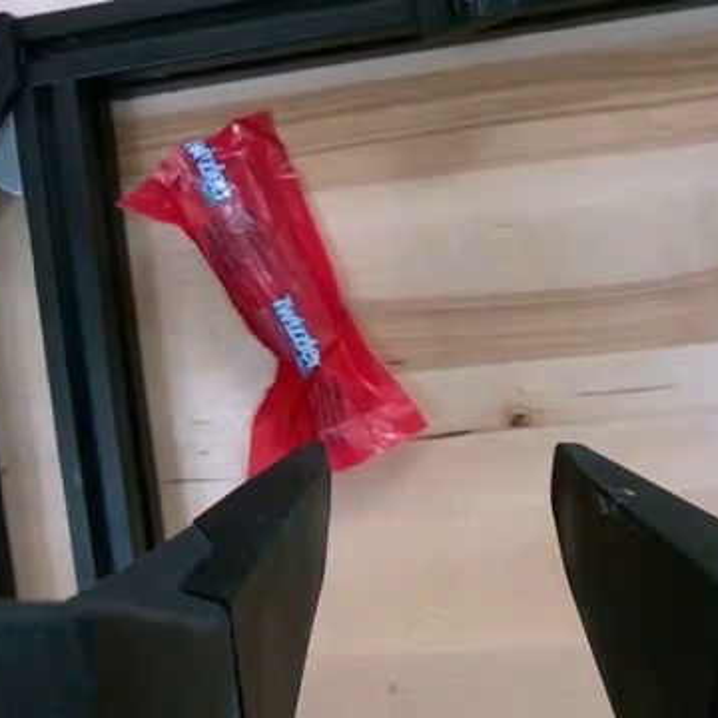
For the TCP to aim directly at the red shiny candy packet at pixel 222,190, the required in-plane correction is 6 centimeters left and 4 centimeters up.
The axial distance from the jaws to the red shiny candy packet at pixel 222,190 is 9 centimeters.
